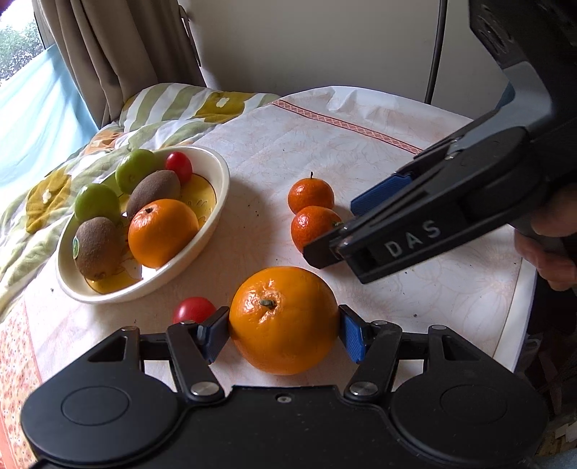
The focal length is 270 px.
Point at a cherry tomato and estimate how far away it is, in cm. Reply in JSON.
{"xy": [177, 162], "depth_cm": 25.5}
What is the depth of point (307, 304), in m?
0.122
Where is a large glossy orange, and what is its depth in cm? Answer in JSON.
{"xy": [283, 318], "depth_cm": 11.9}
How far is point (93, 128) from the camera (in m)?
1.035
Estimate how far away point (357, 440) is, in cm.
4.5
